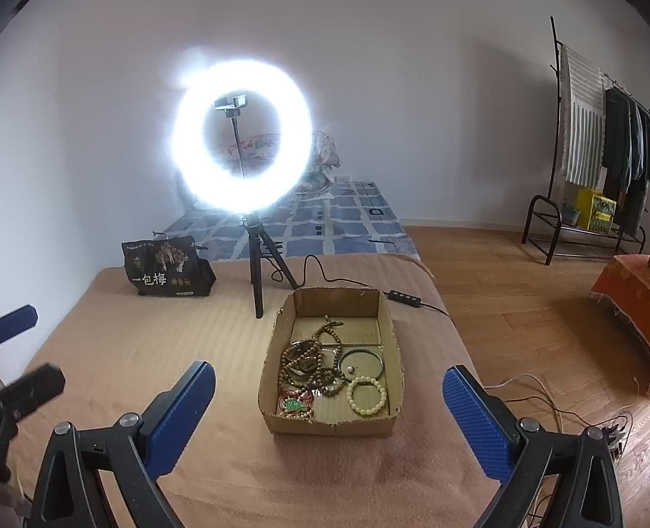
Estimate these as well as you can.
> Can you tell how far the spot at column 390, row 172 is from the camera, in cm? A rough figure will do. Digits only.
168
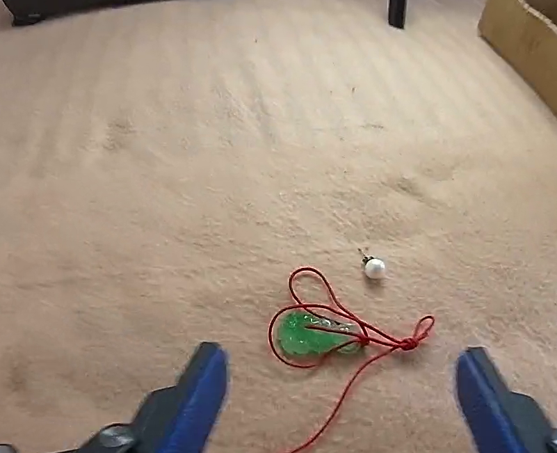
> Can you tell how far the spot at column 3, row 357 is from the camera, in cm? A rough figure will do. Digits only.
15
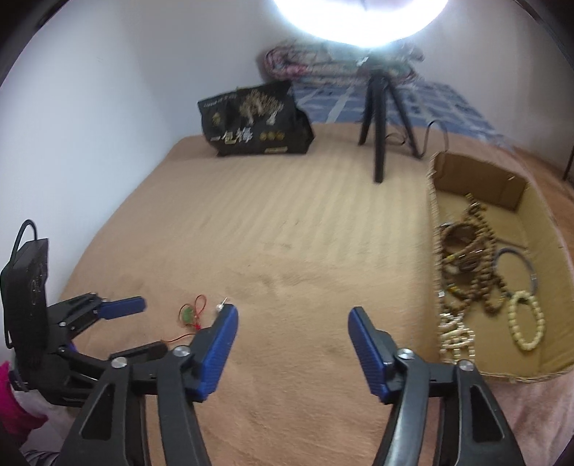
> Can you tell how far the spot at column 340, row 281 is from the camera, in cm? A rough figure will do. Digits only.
21
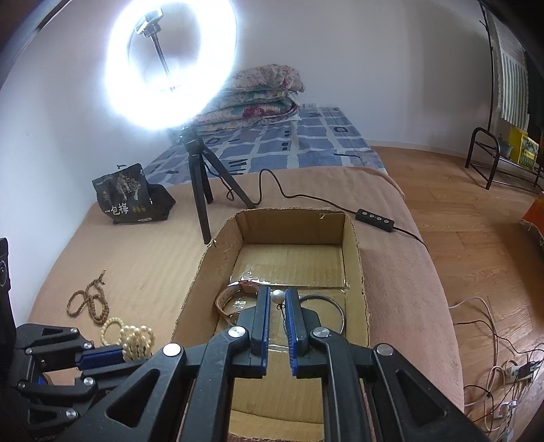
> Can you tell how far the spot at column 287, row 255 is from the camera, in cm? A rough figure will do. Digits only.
30
